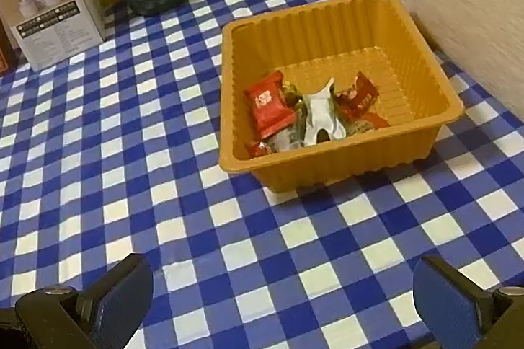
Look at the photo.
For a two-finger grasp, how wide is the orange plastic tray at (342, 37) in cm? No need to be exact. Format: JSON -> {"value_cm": 22}
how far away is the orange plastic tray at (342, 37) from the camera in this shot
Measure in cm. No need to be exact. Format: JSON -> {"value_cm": 66}
